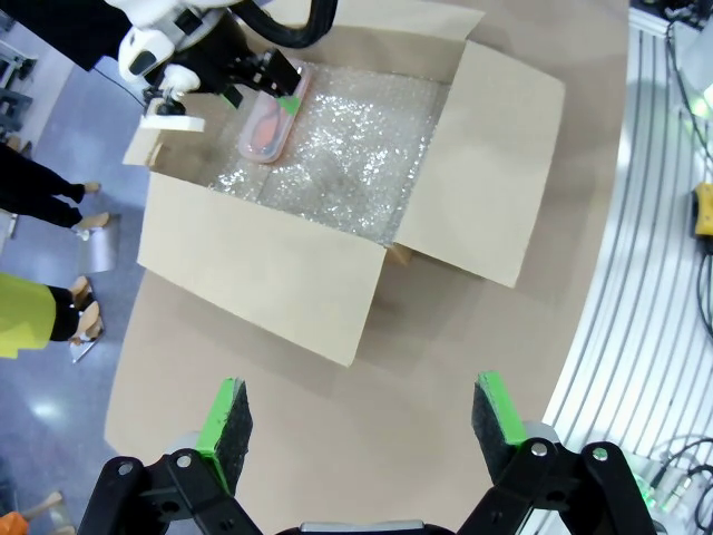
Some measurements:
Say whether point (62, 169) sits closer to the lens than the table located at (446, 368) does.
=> no
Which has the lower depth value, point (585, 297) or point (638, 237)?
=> point (585, 297)
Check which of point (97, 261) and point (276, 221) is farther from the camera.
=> point (97, 261)
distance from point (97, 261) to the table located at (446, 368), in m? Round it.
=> 2.07 metres
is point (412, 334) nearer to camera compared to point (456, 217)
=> no
